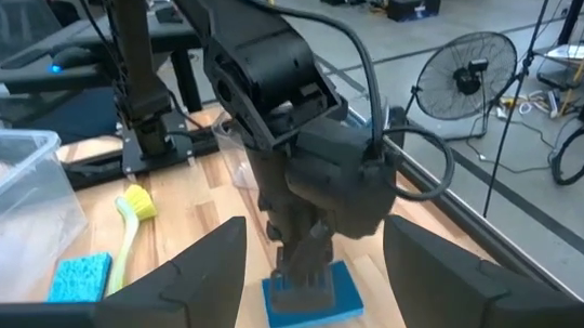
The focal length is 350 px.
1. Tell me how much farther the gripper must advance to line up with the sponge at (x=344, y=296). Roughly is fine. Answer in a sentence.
The axial distance from the jaws to the sponge at (x=344, y=296) is 21 cm.
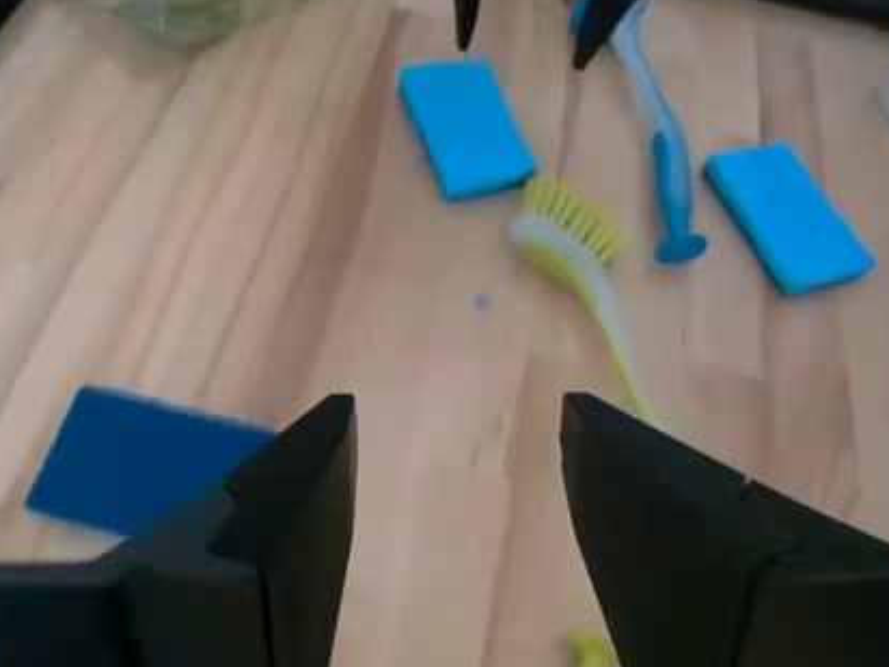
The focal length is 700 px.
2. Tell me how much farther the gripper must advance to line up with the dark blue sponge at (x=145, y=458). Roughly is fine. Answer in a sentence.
The axial distance from the jaws to the dark blue sponge at (x=145, y=458) is 19 cm.
